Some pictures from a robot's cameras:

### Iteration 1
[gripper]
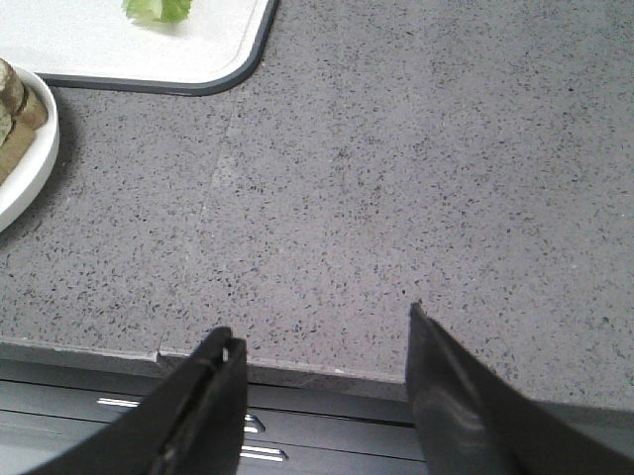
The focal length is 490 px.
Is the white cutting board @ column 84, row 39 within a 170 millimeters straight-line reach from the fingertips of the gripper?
No

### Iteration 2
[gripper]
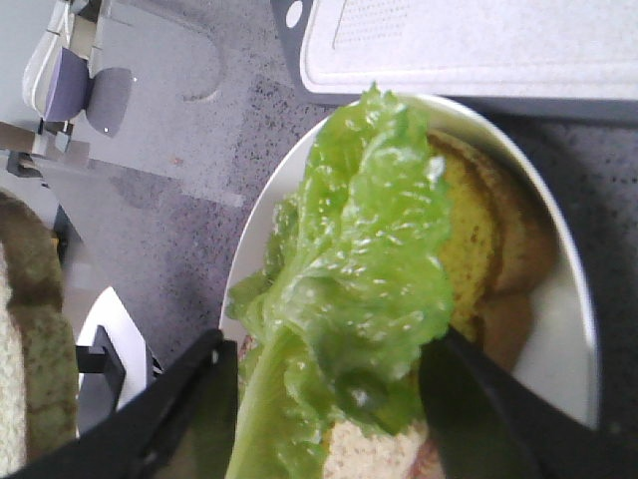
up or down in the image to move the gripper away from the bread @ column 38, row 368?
Up
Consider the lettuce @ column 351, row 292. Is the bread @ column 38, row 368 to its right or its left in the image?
Left
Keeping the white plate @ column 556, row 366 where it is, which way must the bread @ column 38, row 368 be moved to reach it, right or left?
Right
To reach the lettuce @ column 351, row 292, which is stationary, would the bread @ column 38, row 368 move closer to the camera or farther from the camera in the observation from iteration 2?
Closer
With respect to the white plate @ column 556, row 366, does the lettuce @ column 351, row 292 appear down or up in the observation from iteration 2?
Up
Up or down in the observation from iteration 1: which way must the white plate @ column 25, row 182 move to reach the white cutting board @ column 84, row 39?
Up
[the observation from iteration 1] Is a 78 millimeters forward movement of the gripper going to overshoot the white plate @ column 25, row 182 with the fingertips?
No
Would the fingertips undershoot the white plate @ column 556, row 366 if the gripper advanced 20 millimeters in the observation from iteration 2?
No
